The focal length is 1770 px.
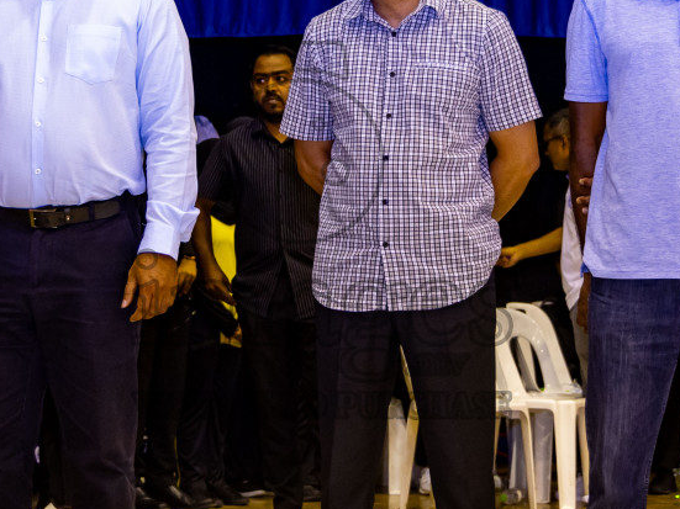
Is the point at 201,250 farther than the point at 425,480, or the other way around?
the point at 425,480

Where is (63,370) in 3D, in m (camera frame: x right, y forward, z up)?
(-0.58, 3.68, -0.24)

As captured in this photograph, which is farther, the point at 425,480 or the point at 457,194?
the point at 425,480

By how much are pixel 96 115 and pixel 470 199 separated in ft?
2.62

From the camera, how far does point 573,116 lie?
3.86m

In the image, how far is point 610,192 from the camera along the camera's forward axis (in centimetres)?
374

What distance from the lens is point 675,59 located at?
143 inches

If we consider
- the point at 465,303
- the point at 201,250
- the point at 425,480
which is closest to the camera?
the point at 465,303

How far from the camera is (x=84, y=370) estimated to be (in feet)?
12.0

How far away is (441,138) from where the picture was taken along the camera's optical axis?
12.1 feet

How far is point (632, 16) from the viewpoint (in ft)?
12.2

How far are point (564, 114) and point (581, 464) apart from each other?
1.70 m

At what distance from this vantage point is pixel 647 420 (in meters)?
3.71

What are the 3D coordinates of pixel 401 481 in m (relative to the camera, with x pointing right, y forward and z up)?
(0.27, 7.79, -1.00)

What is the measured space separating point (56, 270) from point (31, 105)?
0.35m

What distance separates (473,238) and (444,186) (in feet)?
0.40

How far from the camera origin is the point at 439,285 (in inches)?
143

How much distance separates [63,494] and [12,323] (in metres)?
3.43

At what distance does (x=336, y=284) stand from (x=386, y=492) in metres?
4.46

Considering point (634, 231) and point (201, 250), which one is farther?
point (201, 250)

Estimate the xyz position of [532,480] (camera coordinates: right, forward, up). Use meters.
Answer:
(0.83, 7.64, -0.97)

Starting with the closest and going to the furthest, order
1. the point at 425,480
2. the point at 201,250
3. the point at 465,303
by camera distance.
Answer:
the point at 465,303, the point at 201,250, the point at 425,480

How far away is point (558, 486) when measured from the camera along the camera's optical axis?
774cm
